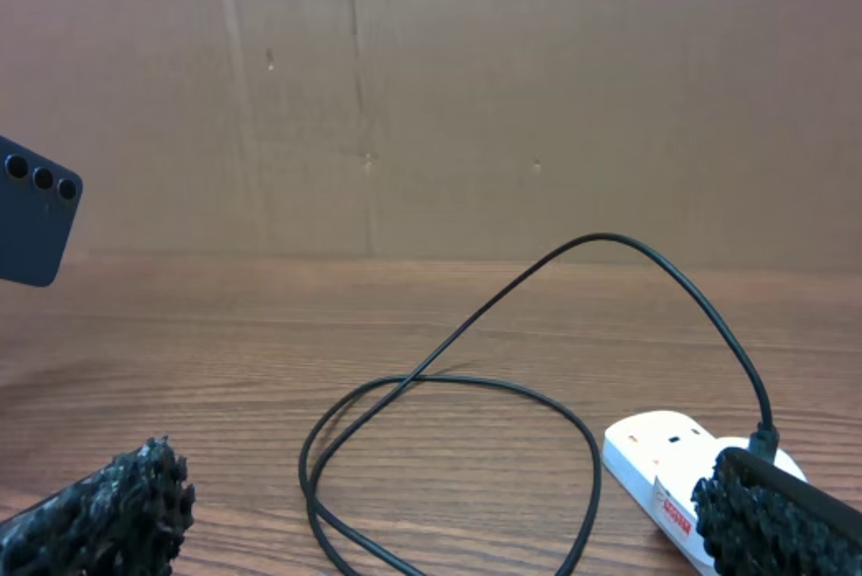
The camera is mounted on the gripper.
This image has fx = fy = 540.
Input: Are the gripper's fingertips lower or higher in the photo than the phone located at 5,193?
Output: lower
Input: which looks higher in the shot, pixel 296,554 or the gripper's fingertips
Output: the gripper's fingertips
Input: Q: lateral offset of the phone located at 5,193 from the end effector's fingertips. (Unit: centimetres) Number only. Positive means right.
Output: -24.9
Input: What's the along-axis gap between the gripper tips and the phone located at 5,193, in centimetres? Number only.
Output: 21.2
